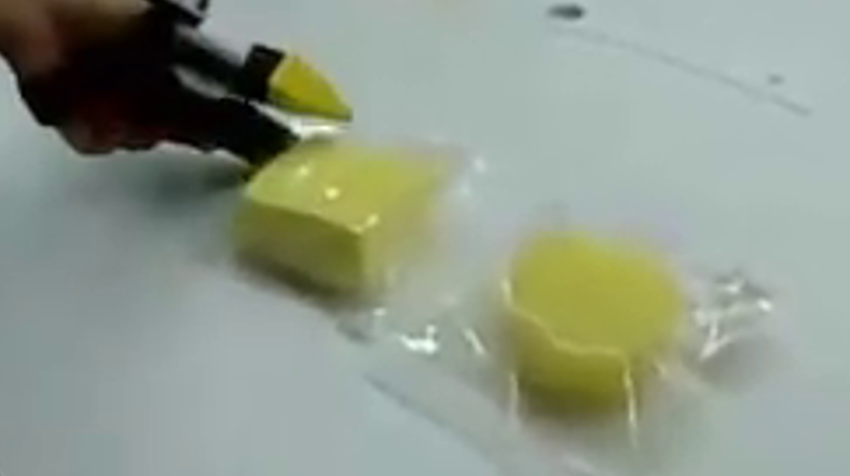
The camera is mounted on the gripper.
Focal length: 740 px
[request] What does the round yellow silicone block at (589, 302) measure across? (Unit: mm) Leave out the unit.
[reply] 71
[request] How much distance separates the camera from the round yellow silicone block at (589, 302)? (Unit: mm) Leave out the unit.
[reply] 307
